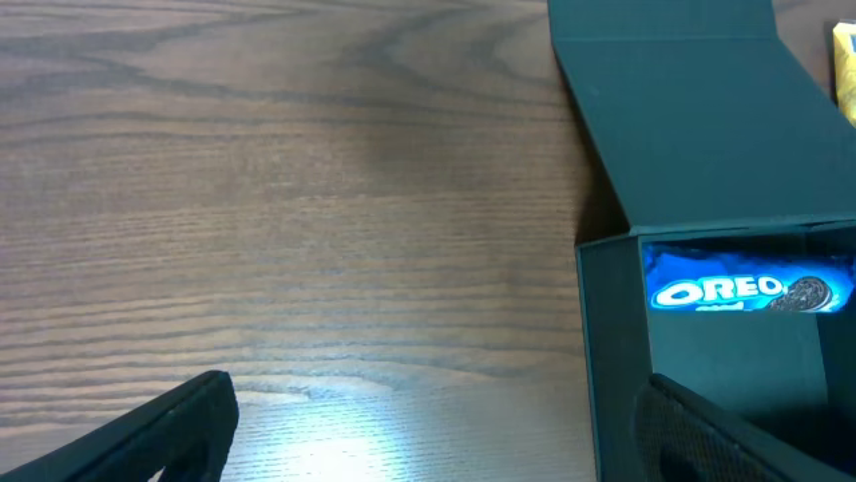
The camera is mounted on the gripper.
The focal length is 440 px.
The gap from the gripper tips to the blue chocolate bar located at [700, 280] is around 272 millimeters.
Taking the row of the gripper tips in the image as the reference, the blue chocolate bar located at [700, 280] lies above it.
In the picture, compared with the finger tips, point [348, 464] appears lower.
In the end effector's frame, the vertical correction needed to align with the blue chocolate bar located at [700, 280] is 81 millimeters down.
